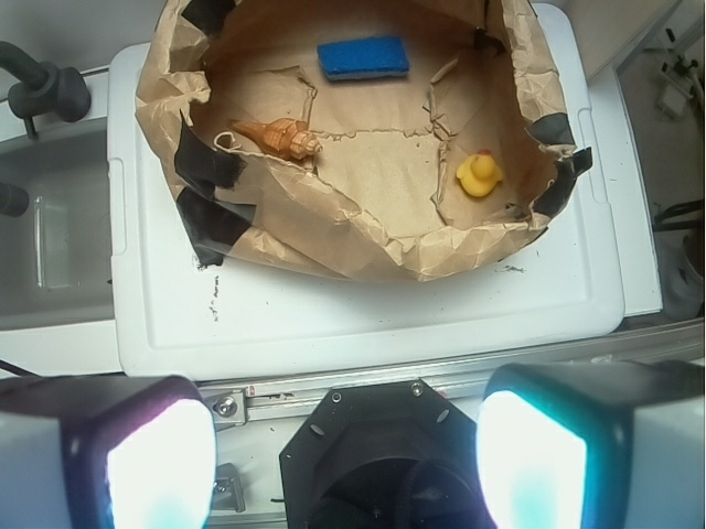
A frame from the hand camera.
- How wide does the hand have to open to take the blue sponge? Answer in a sentence.
- The true width of the blue sponge is 3.2 cm.
- Report the longest visible dimension of the blue sponge. Answer in a sentence.
- The estimated length of the blue sponge is 6.9 cm.
- The blue sponge is how far from the camera? Answer in a sentence.
- The blue sponge appears at a camera distance of 28.3 cm.
